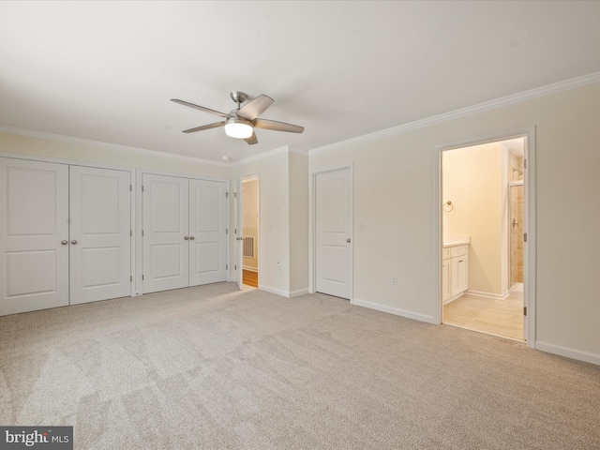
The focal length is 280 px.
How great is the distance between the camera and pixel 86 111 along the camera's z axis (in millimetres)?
3080

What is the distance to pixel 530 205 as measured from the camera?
2650mm

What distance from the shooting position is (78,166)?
13.6 ft

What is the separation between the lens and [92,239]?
4.27m

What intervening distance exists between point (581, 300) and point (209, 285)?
203 inches

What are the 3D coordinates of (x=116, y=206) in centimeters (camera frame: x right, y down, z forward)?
(-292, -29, 448)

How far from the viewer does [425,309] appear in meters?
3.39

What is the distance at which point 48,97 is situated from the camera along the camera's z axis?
2770 millimetres

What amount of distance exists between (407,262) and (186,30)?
3.22 meters

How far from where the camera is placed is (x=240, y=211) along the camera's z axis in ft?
16.7

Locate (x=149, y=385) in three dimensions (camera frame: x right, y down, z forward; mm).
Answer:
(-1104, 1179, 2059)

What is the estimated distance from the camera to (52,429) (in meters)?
1.61

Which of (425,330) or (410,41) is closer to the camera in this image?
(410,41)

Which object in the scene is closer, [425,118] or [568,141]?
[568,141]

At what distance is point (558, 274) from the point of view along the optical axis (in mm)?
2531

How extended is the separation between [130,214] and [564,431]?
5.40 meters

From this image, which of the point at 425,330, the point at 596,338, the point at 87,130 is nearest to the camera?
the point at 596,338

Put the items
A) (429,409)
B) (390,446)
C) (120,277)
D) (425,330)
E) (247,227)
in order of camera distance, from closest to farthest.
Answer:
(390,446), (429,409), (425,330), (120,277), (247,227)

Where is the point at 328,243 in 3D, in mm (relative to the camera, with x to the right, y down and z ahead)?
(472, 302, 4633)

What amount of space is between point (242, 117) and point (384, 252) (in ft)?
8.16

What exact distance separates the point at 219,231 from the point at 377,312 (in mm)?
3441

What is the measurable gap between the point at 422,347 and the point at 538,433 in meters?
1.11

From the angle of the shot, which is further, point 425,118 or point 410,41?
point 425,118
